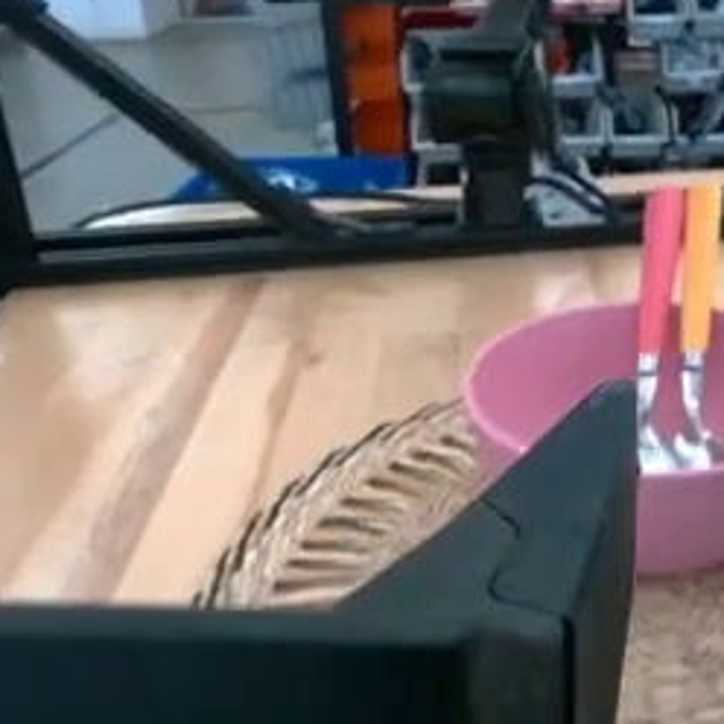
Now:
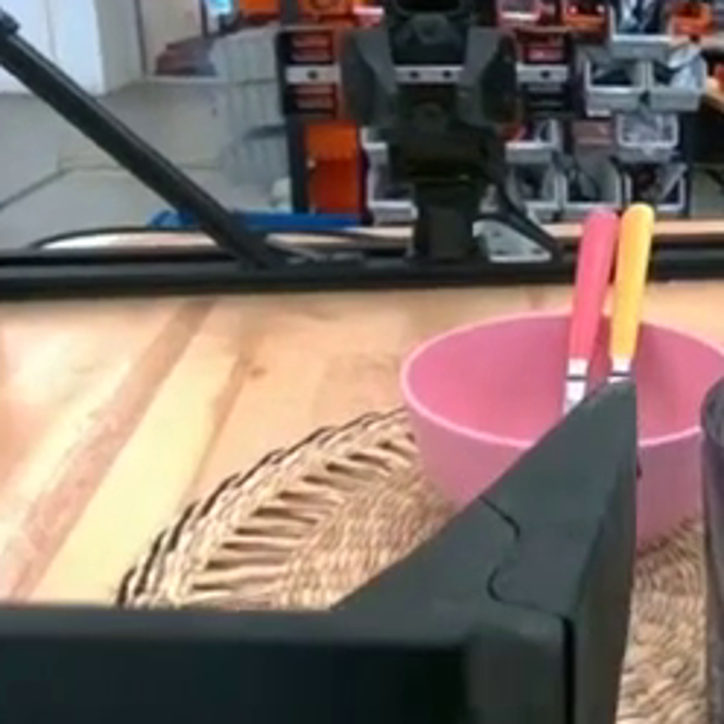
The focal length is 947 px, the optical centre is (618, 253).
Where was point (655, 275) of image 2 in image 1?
[715, 234]
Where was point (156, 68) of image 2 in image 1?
[194, 9]
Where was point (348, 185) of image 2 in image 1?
[392, 127]
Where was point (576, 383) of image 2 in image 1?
[648, 379]
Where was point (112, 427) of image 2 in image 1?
[170, 427]
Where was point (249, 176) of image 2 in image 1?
[293, 120]
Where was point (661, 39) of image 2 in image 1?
out of view
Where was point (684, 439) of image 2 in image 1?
out of view
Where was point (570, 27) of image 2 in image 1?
out of view
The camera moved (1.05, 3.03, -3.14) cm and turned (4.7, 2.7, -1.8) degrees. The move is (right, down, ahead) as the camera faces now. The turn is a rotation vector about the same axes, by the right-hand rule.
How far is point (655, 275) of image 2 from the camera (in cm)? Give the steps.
Same point in image 1: (715, 234)
Lens distortion: small
Without the rotation = (715, 234) rotated by (-4.7, -2.7, 1.8) degrees = (670, 314)
Shift in y = 314 - 275 = 39 px
Pixels from centre = 314 - 253 = 61 px
Depth = (focal length · move down - pixels from centre · move ahead) / shift = (947 · 3.03 - 61 · (-3.14)) / 39 = (2869.41 - (-191.54)) / 39 = 3060.95 / 39 = 78.5 cm
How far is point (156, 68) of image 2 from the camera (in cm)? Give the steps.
Same point in image 1: (194, 9)
Lens distortion: small
Without the rotation = (194, 9) rotated by (-4.7, -2.7, 1.8) degrees = (154, 72)
Shift in y = 72 - 68 = 4 px, too small to triangulate
Depth ≈ 502.4 cm
